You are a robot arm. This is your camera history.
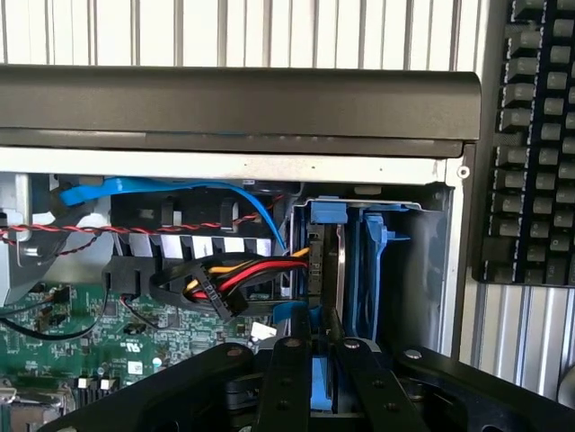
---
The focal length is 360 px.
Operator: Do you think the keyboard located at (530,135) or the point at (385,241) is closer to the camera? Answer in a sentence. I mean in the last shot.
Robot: Of the keyboard located at (530,135) and the point at (385,241), the one in front from the camera's view is the point at (385,241).
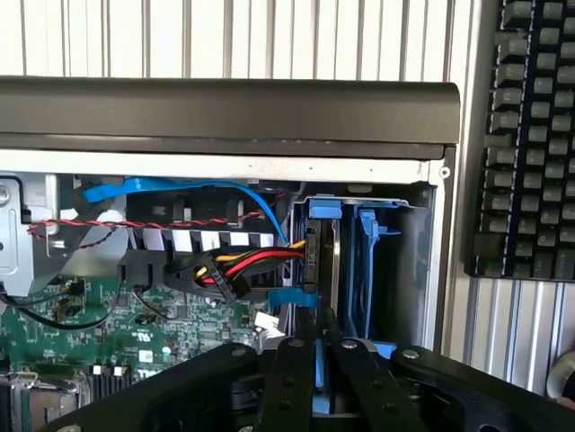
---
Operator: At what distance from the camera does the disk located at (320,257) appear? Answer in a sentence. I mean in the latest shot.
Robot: The disk located at (320,257) is at a depth of 19.2cm.
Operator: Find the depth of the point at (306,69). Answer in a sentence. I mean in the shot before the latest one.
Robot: The point at (306,69) appears at a camera distance of 15.0cm.
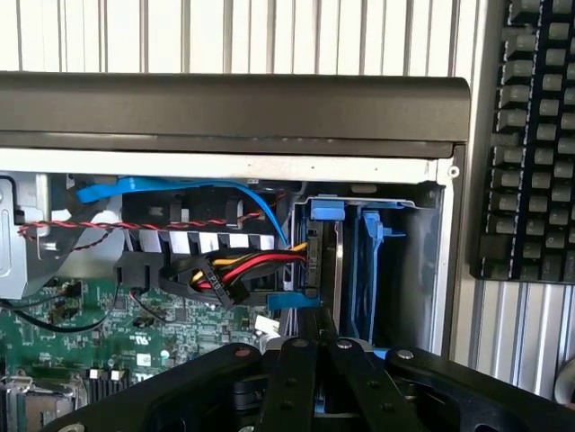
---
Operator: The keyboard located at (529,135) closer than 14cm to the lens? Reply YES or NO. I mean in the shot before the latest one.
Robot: NO
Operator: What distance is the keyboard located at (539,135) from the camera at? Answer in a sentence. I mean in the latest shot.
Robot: The image puts the keyboard located at (539,135) at a depth of 28.0cm.
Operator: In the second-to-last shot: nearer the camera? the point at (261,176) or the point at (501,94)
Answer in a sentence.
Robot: Checking the point at (261,176) against the point at (501,94), the one with less depth is the point at (261,176).
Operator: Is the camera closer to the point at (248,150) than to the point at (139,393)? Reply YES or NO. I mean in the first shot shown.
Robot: NO
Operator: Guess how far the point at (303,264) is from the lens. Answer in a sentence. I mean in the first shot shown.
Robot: The image puts the point at (303,264) at a depth of 17.2cm.
